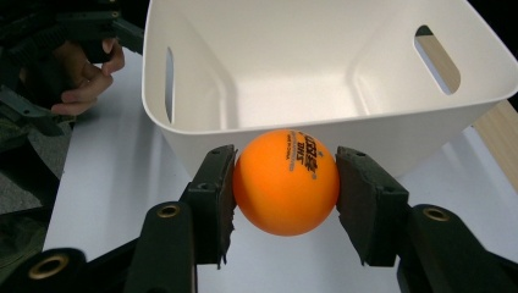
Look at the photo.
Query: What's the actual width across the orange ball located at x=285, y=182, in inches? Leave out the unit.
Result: 1.3
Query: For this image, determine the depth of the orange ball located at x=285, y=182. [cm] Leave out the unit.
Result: 7.2
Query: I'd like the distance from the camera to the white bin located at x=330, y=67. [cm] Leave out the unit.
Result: 35.9
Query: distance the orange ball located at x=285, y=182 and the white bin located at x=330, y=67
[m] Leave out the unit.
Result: 0.322
